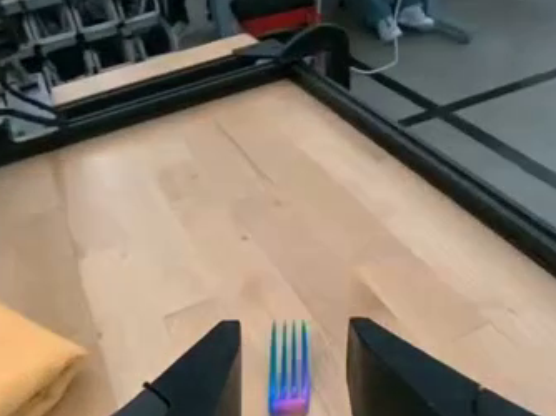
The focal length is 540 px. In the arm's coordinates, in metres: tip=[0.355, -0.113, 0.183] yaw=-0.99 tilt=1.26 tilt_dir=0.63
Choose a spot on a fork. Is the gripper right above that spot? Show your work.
Fork: at (288, 386)
Where the gripper would land: below the image
Offset right in the image: about -0.010 m
Offset up in the image: about 0.123 m
Image right, in the arm's axes = (cos(yaw), sin(yaw)) = (cos(-0.99), sin(-0.99)) = (0.549, -0.836)
Image up, in the arm's axes = (-sin(yaw), cos(yaw)) = (0.836, 0.549)
Move = offset right * image right + offset up * image up = -0.010 * (0.549, -0.836) + 0.123 * (0.836, 0.549) = (0.097, 0.076) m
Goal = tip + move = (0.355, -0.113) + (0.097, 0.076) = (0.452, -0.037) m
Distance to move = sqrt(0.097^2 + 0.076^2) = 0.123 m
Lined up (within 0.02 m)? 0.123 >= 0.02, so no
